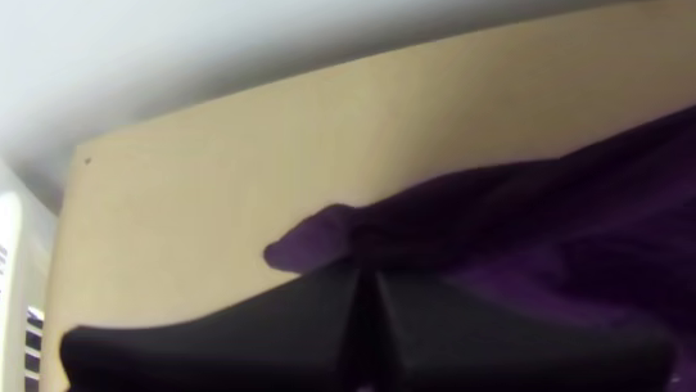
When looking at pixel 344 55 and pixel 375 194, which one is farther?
pixel 344 55

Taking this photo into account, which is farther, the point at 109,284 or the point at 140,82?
the point at 140,82

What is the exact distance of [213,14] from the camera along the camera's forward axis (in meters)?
0.518

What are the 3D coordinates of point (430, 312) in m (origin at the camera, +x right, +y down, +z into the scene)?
(0.012, 0.018, 0.064)

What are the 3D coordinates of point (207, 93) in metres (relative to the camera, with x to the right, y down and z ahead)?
(-0.209, -0.149, 0.620)

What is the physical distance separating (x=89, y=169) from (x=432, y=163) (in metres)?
0.307

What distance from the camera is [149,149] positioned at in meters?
0.358

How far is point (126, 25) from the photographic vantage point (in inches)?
20.02

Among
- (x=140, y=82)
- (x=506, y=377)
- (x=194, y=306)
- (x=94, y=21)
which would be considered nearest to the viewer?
(x=506, y=377)

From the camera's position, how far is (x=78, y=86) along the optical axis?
575mm

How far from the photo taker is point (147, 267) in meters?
0.294

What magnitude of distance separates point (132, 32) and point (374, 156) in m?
0.421

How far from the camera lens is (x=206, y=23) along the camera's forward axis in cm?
52.7

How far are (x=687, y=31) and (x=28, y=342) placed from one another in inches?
25.01

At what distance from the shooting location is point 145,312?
27.4cm

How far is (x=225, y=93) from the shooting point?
0.625 m

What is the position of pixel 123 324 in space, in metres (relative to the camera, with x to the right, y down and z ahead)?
(-0.155, 0.092, 0.272)

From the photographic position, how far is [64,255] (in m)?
0.316

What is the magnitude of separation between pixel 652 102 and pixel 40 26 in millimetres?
721

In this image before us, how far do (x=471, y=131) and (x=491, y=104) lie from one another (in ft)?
0.099

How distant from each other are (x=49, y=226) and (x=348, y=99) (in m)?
0.861

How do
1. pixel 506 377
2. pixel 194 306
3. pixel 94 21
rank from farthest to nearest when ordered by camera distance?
pixel 94 21
pixel 194 306
pixel 506 377
